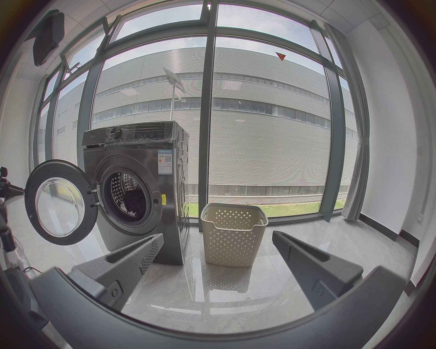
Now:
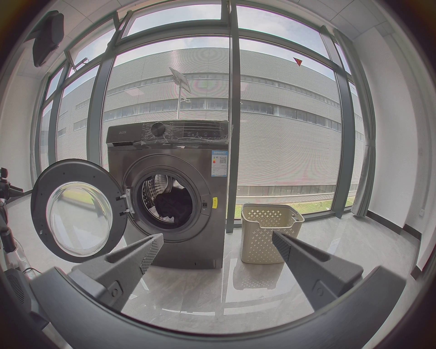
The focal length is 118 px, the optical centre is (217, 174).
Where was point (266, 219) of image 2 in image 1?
[234, 220]
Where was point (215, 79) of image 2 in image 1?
[190, 79]
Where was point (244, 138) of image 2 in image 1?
[216, 137]
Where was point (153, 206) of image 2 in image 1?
[122, 202]
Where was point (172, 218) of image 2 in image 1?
[134, 213]
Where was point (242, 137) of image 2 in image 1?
[215, 136]
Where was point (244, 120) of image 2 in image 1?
[217, 119]
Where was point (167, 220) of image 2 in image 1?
[132, 214]
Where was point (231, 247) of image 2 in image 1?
[199, 246]
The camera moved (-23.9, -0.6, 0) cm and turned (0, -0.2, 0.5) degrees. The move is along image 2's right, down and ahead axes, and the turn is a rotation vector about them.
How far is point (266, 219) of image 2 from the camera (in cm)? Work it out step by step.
In image 1: (234, 220)
Lens distortion: too large to triangulate
Estimated depth ≈ 83.8 cm
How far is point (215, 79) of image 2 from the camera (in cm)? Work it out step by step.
In image 1: (190, 79)
Lens distortion: too large to triangulate
Estimated depth ≈ 93.0 cm
